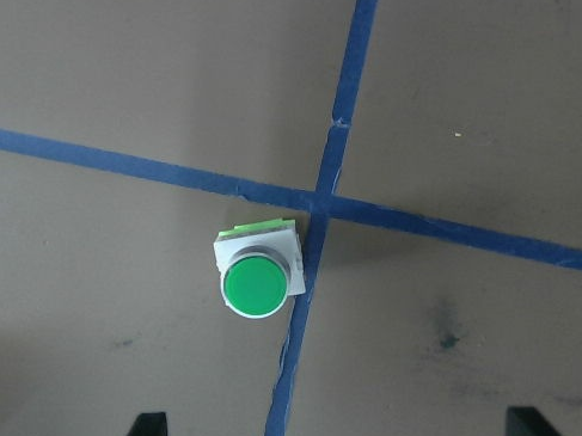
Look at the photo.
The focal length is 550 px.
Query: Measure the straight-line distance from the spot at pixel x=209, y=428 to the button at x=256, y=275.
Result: 12.1 centimetres
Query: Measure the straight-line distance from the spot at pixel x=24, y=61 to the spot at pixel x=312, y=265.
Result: 16.9 centimetres
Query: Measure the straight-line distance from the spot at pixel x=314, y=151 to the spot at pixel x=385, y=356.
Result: 11.2 centimetres
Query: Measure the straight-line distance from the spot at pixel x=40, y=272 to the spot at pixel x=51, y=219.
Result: 2.8 centimetres
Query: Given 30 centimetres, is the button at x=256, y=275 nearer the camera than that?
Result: yes
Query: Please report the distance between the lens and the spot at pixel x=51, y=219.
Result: 27.3 centimetres
